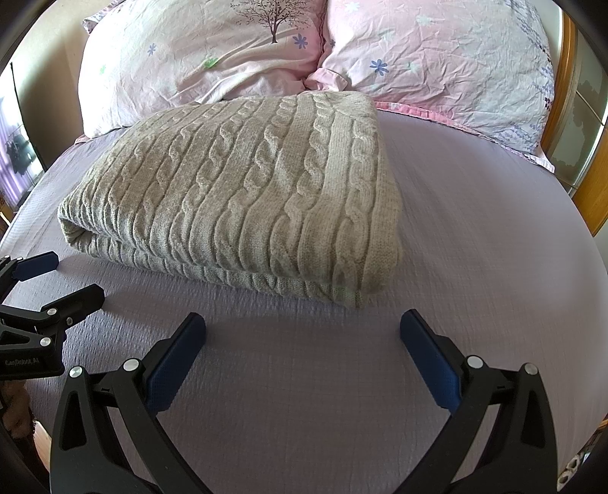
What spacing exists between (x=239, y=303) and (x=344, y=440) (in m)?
0.09

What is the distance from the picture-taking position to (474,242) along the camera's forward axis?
14.7 cm

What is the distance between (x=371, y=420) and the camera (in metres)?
0.09

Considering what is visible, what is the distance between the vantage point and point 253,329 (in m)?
0.12

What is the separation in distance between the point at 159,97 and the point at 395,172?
1.216ft

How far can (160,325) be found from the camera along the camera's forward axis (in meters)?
0.11

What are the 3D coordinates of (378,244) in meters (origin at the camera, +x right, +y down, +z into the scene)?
(0.028, -0.001, 0.084)

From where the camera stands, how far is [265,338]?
0.369ft

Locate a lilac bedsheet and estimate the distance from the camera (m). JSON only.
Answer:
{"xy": [475, 235], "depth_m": 0.151}

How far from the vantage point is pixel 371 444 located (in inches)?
3.07

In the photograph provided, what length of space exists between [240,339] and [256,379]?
2.3 centimetres

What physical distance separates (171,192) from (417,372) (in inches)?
6.17

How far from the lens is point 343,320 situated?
0.12m

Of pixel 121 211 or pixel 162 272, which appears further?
pixel 162 272

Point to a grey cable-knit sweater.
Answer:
[243, 198]

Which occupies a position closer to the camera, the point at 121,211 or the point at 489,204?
the point at 121,211

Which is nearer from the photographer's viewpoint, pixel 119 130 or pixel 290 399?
pixel 290 399

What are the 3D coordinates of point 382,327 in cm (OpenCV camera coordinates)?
(4.2, 4.2, 11.5)

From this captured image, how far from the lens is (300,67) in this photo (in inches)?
10.93
